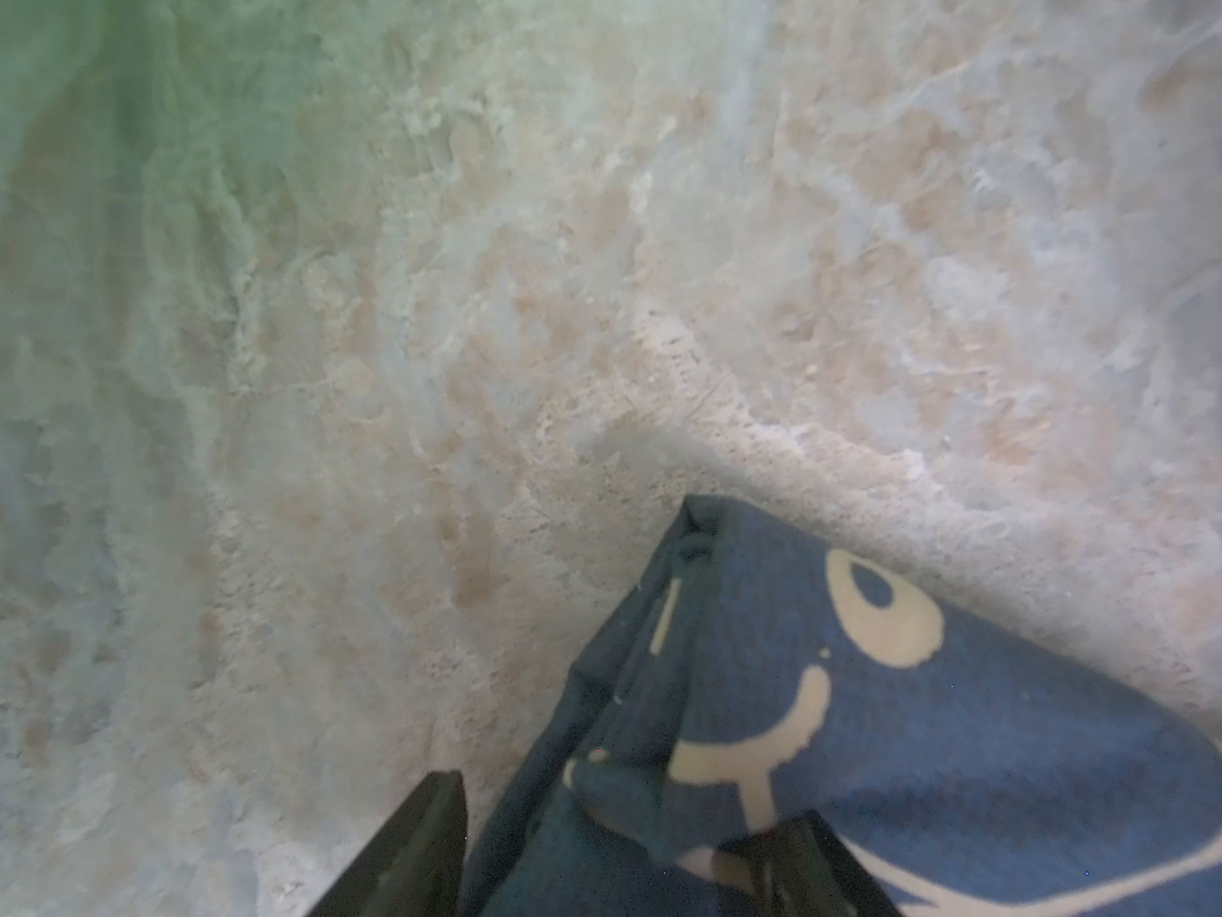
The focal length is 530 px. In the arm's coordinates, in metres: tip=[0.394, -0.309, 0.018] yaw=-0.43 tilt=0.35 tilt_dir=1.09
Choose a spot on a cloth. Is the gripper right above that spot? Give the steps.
Cloth: at (780, 685)
Spot straight below the gripper: (617, 775)
Error right in the picture ≈ 0.024 m
Error up in the picture ≈ 0.023 m
Picture right, in the arm's axes = (cos(yaw), sin(yaw)) = (cos(-0.43), sin(-0.43)) = (0.909, -0.417)
Picture up, in the arm's axes = (-sin(yaw), cos(yaw)) = (0.417, 0.909)
Move = error right * picture right + error up * picture up = 0.024 * (0.909, -0.417) + 0.023 * (0.417, 0.909) = (0.031, 0.011) m
Target = tip + move = (0.394, -0.309) + (0.031, 0.011) = (0.425, -0.298) m
Length of the move = sqrt(0.031^2 + 0.011^2) = 0.033 m
Lined up (within 0.02 m)? 0.033 >= 0.02, so no
